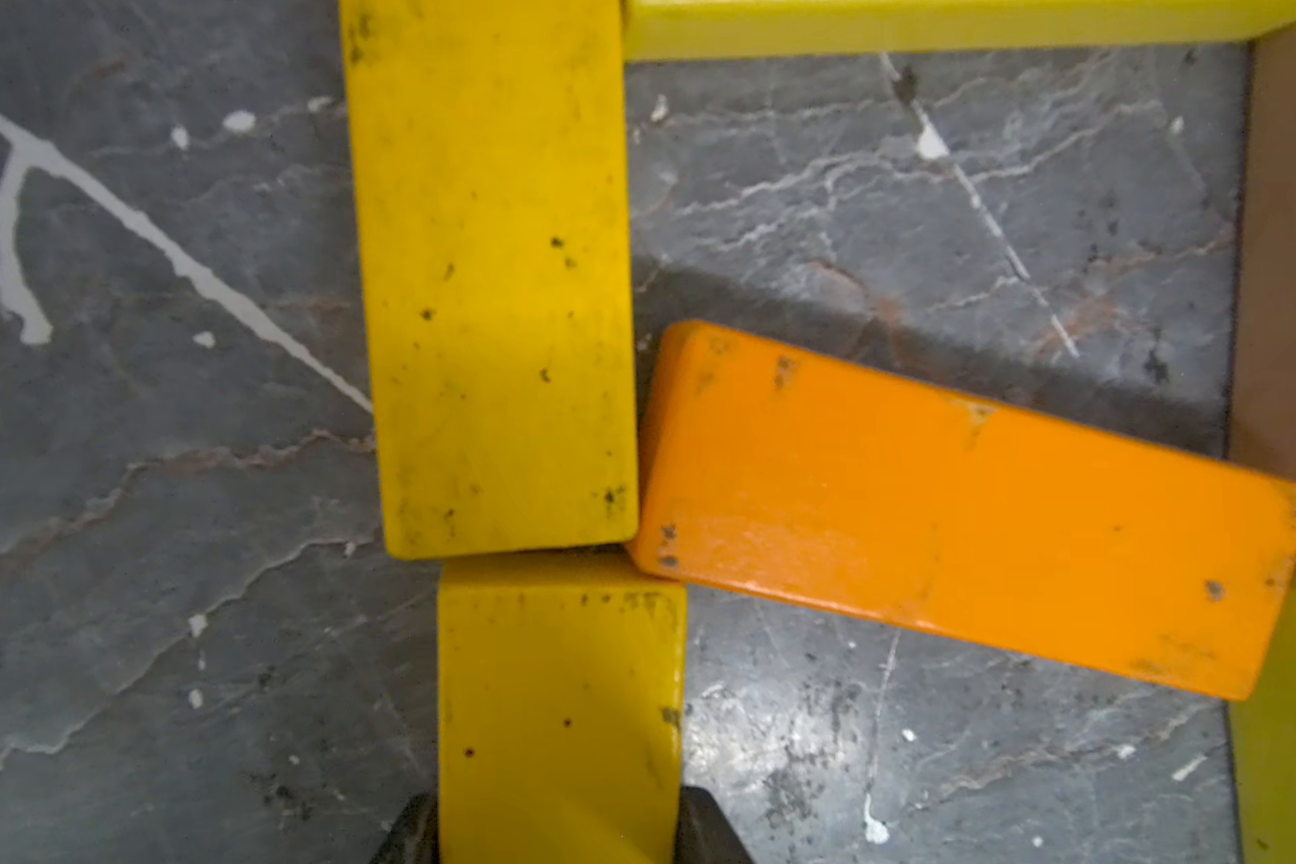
Measured in 3D, the distance from the tilted orange block near x=970, y=515 to the yellow block near x=556, y=722 is 55 mm.
The span of the tilted orange block near x=970, y=515 along its longest direction is 87 mm.
